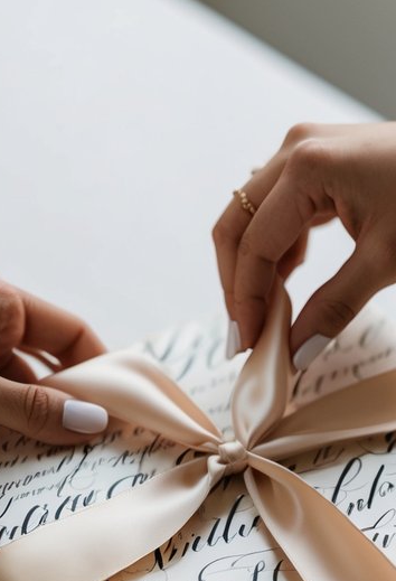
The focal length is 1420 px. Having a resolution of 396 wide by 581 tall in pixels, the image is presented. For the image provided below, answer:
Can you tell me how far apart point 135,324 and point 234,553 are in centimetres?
31

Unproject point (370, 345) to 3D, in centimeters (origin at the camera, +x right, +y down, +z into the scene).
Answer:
(10, 3, 83)

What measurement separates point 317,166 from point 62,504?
10.1 inches

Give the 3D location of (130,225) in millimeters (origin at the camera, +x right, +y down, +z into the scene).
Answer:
(-51, -49, 1070)

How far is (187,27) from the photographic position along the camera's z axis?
1.25 m

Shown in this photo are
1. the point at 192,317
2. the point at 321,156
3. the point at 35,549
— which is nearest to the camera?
the point at 35,549

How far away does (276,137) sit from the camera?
1.13m

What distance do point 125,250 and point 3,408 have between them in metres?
0.32

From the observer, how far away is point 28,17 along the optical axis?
1255 mm

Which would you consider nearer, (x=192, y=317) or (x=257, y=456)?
(x=257, y=456)

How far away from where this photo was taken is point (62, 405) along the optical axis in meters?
0.75

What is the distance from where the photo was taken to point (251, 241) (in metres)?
0.85

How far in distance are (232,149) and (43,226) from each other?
6.7 inches

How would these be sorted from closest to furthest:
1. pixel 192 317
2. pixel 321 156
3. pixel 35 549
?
pixel 35 549, pixel 321 156, pixel 192 317

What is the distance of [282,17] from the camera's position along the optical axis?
2.15 metres

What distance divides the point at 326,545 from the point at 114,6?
704mm

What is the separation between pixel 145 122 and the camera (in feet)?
3.80

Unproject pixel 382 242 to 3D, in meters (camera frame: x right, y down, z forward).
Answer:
(0.11, -0.03, 0.85)

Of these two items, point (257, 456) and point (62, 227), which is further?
point (62, 227)

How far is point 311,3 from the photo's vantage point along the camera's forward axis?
2079mm

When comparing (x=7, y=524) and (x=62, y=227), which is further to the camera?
(x=62, y=227)

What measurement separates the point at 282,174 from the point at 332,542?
25cm

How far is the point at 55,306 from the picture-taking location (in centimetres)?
91
